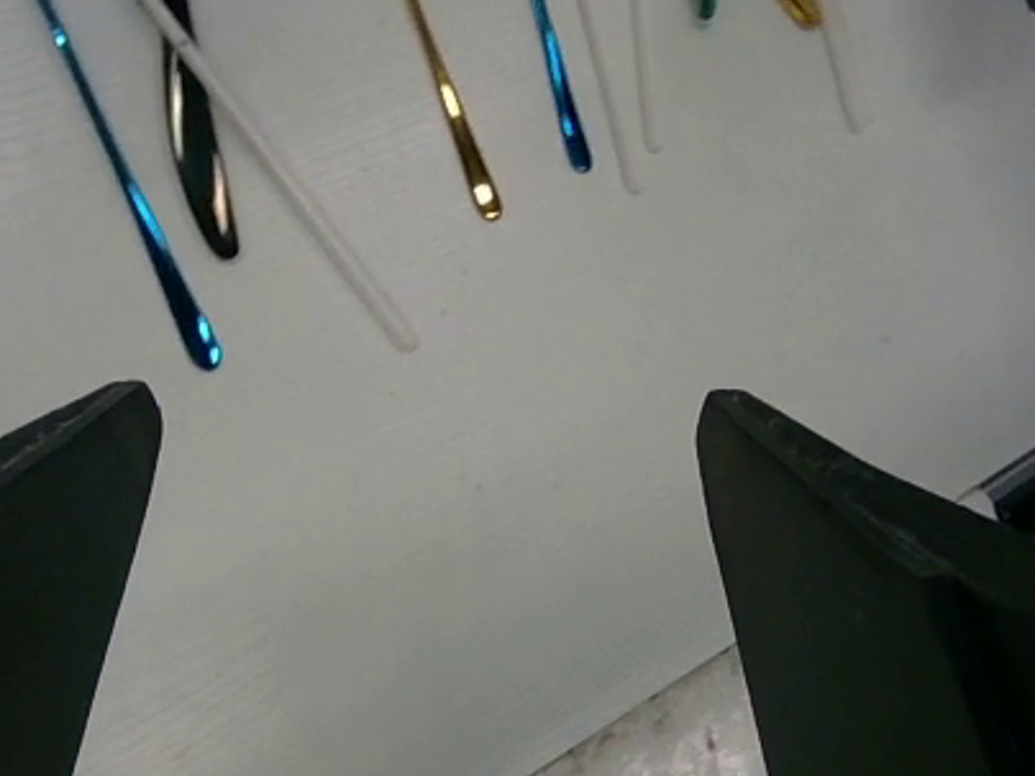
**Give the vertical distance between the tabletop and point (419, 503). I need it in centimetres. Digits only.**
0.0

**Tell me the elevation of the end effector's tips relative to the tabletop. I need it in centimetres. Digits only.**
24.5

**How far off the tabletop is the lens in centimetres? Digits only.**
38.7

